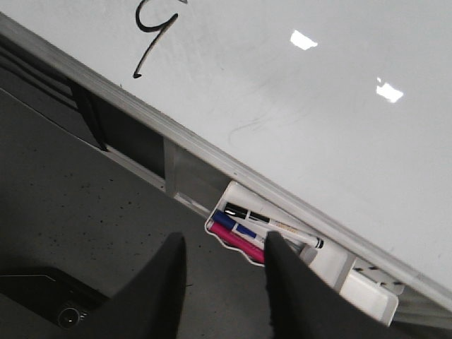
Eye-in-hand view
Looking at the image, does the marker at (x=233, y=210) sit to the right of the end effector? Yes
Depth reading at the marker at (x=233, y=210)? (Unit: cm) Roughly 47.8 centimetres
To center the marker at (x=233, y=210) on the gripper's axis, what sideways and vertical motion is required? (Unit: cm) Right: 1.0 centimetres / down: 15.9 centimetres
